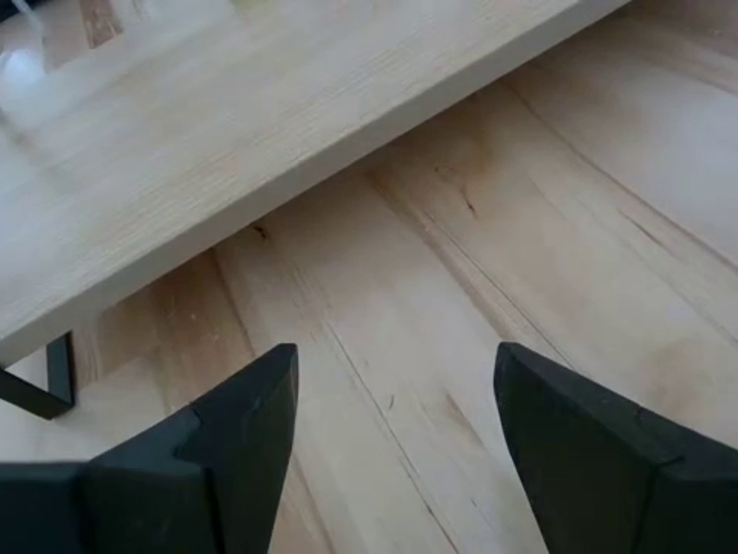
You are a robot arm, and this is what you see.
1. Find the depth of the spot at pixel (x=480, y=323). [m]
0.17
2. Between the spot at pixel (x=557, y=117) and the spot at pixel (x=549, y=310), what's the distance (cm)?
10
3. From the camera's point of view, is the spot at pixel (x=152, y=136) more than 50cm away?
No.
